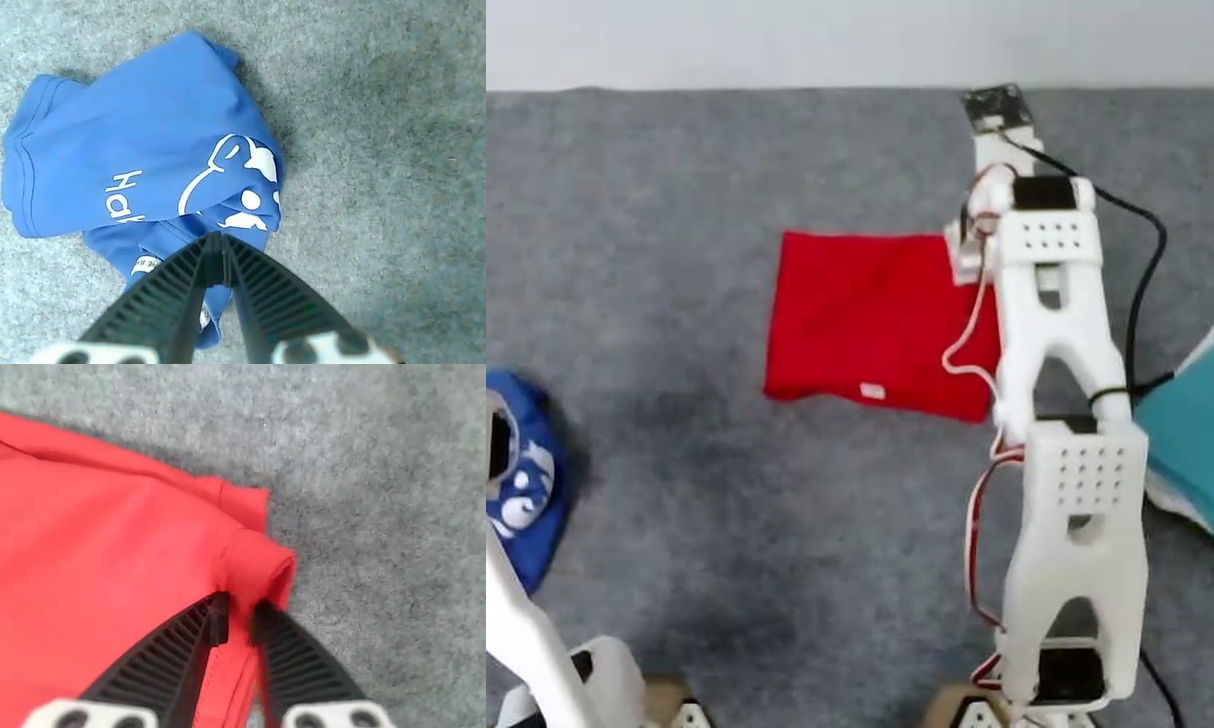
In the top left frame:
the blue shirt at pixel column 145, row 160 depth estimate (cm) = 20
range to the surface at column 463, row 221 (cm) = 23
point-to-point distance the blue shirt at pixel column 145, row 160–the surface at column 150, row 101 (cm) = 4
closer: the surface at column 341, row 253 or the surface at column 150, row 101 = surface at column 150, row 101
Euclidean the surface at column 242, row 45–the surface at column 341, row 253 (cm) = 16
Euclidean the surface at column 436, row 181–the surface at column 463, row 221 (cm) = 3
